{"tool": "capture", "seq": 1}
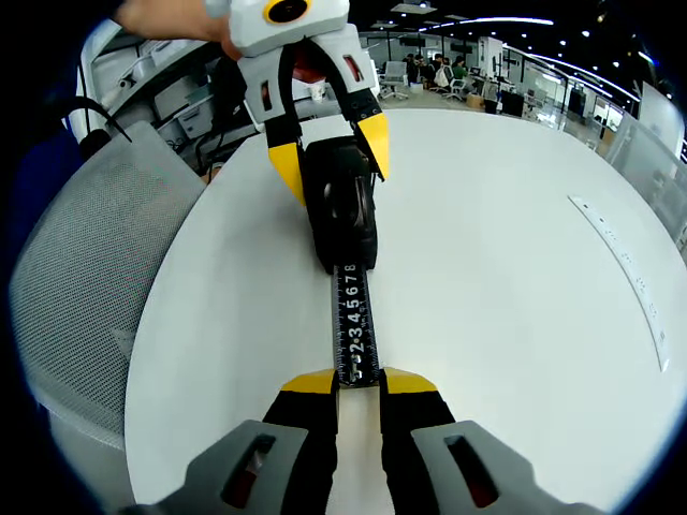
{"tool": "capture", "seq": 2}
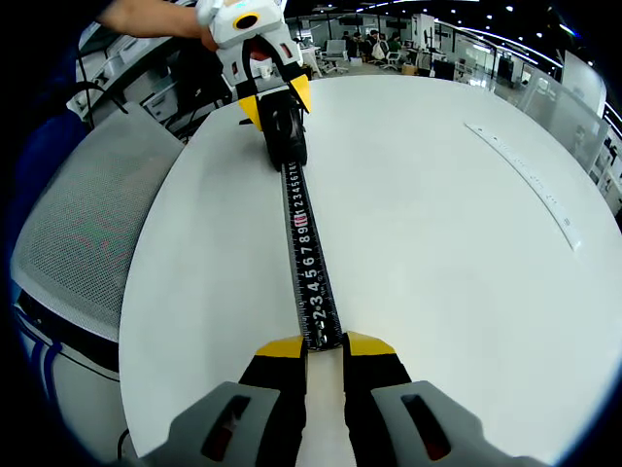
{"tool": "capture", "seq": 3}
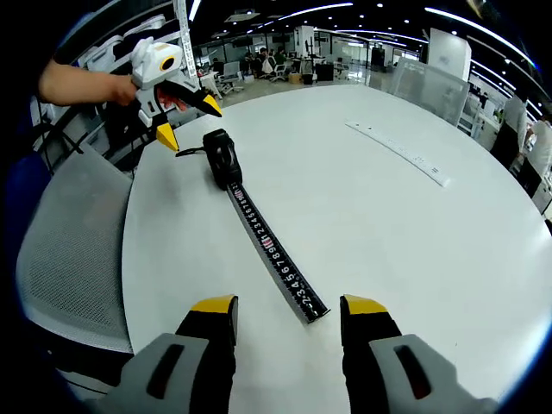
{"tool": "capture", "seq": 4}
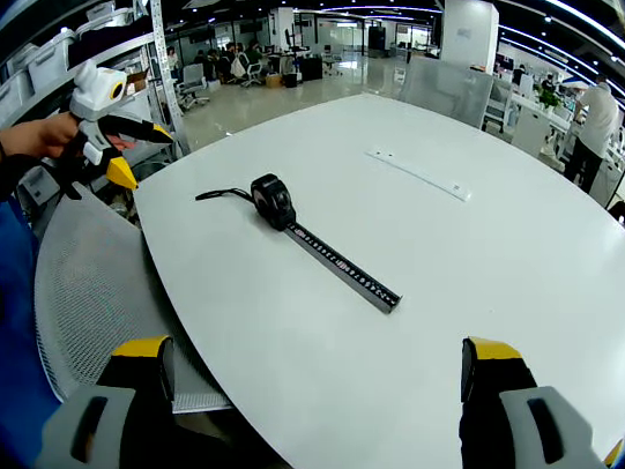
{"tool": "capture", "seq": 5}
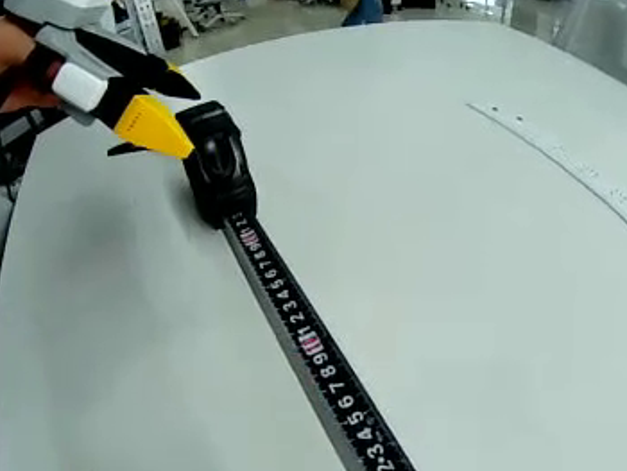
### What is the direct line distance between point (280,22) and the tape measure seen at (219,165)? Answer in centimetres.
418.0 cm.

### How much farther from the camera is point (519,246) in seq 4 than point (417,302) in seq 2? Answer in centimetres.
24.4 cm.

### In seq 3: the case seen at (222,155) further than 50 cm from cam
No.

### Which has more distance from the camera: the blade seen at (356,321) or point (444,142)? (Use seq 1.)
Point (444,142).

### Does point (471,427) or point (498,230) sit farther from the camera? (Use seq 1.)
Point (498,230).

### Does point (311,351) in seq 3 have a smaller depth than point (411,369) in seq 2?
No.

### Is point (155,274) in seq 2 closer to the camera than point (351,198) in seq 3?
Yes.

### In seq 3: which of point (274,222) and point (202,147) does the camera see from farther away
Point (202,147).

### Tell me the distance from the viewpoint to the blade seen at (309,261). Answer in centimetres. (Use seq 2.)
14.4 cm.

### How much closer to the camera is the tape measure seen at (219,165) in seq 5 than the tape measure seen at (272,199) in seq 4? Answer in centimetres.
13.2 cm.

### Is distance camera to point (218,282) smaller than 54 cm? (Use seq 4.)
Yes.

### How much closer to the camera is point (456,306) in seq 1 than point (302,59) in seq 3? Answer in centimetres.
338.0 cm.

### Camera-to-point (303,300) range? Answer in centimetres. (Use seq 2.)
12.4 cm.

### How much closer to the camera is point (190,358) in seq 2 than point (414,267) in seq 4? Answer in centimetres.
24.4 cm.

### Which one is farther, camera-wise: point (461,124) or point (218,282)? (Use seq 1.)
Point (461,124).

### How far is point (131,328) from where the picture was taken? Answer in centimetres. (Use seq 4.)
23.6 cm.

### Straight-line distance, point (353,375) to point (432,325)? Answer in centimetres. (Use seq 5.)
6.5 cm.

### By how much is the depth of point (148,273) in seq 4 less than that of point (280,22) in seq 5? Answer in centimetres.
333.5 cm.

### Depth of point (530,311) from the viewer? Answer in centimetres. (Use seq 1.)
13.0 cm.

